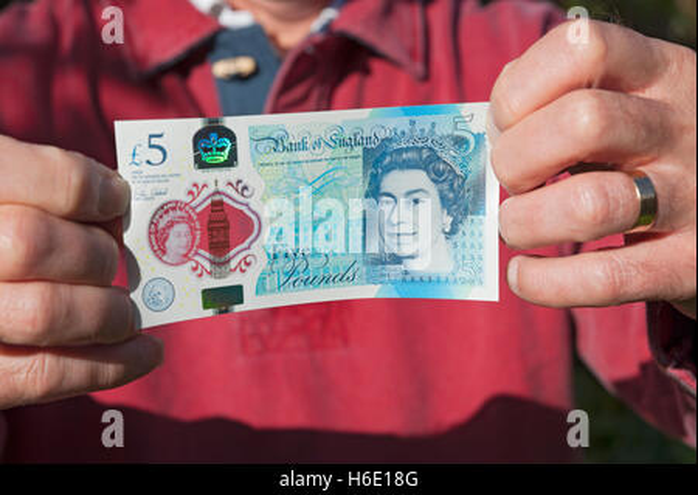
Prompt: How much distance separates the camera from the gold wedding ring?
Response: The gold wedding ring is at a depth of 22.6 cm.

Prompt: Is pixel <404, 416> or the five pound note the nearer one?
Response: Comparing pixel <404, 416> and the five pound note, the smaller distance from the camera belongs to the five pound note.

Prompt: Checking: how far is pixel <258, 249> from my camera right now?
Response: The depth of pixel <258, 249> is 27.4 cm.

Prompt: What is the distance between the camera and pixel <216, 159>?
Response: Measured from the camera, pixel <216, 159> is 26.6 cm away.

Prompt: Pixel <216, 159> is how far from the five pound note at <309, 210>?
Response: The direct distance between the five pound note at <309, 210> and pixel <216, 159> works out to 3.7 cm.

